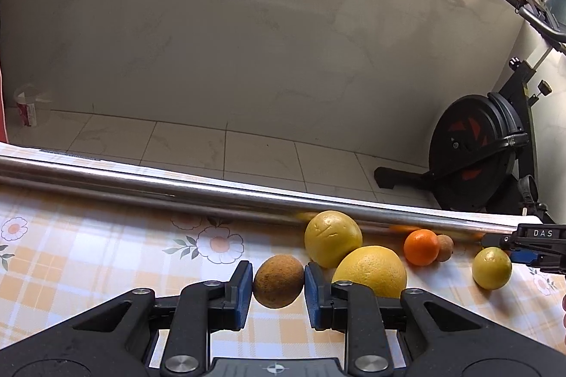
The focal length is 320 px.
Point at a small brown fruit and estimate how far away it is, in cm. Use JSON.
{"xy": [446, 242], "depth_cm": 29.8}
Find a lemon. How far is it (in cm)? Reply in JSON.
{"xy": [376, 267], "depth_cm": 21.2}
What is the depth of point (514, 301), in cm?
28.5
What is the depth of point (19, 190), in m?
0.230
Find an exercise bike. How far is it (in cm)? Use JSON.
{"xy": [481, 135], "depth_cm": 103.0}
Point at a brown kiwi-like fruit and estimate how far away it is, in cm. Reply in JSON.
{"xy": [278, 281], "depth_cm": 14.0}
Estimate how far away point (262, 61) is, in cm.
115.6
